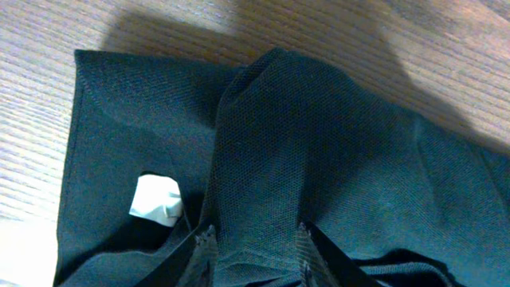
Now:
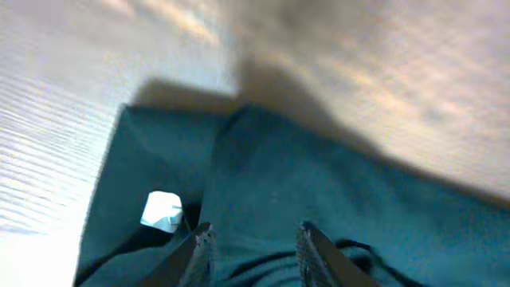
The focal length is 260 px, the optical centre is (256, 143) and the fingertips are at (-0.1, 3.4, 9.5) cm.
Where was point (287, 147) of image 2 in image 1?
[336, 118]
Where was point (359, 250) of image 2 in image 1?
[425, 266]
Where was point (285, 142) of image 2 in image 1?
[334, 110]
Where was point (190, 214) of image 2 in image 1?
[190, 208]
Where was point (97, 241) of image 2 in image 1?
[77, 232]
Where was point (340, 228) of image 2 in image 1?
[406, 238]
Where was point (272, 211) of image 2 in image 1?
[305, 215]
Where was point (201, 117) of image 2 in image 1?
[201, 68]
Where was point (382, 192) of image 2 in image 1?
[474, 190]
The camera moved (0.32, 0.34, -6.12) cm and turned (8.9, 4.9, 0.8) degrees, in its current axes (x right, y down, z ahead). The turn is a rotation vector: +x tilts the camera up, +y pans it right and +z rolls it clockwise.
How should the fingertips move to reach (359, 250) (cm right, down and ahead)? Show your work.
Same point in image 1: (425, 266)
Lens distortion: small
With the camera's turn undone = (425, 266) rotated by (-8.9, -4.9, -0.8) degrees = (410, 309)
Parallax in y = 309 - 250 = 59 px
Pixels from centre = 309 - 143 = 166 px
Depth = (focal length × move down - pixels from centre × move ahead) / parallax = (260 × 0.34 - 166 × (-6.12)) / 59 = (88.4 - (-1015.92)) / 59 = 1104.32 / 59 = 18.7 cm
Right of the camera = (x - centre x) × depth / focal length = (359 - 256) × 18.7 / 260 = 7.4 cm
Down from the camera = (y - centre y) × depth / focal length = (250 - 143) × 18.7 / 260 = 7.7 cm
Offset = (right, down, depth) - fingertips = (7.4, 7.7, 18.7) - (-0.1, 3.4, 9.5) = (7.5, 4.3, 9.2) cm
Would closing now pinch that exact spot? no
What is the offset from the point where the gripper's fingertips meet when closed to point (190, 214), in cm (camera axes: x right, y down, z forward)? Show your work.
Same point in image 1: (190, 208)
Lens distortion: small
With the camera's turn undone = (190, 208) rotated by (-8.9, -4.9, -0.8) degrees = (163, 257)
Parallax in y = 257 - 214 = 43 px
Pixels from centre = 257 - 143 = 114 px
Depth = (focal length × move down - pixels from centre × move ahead) / parallax = (260 × 0.34 - 114 × (-6.12)) / 43 = (88.4 - (-697.68)) / 43 = 786.08 / 43 = 18.3 cm
Right of the camera = (x - centre x) × depth / focal length = (190 - 256) × 18.3 / 260 = -4.6 cm
Down from the camera = (y - centre y) × depth / focal length = (214 - 143) × 18.3 / 260 = 5.0 cm
Offset = (right, down, depth) - fingertips = (-4.6, 5.0, 18.3) - (-0.1, 3.4, 9.5) = (-4.5, 1.6, 8.8) cm
Would closing now pinch that exact spot? no
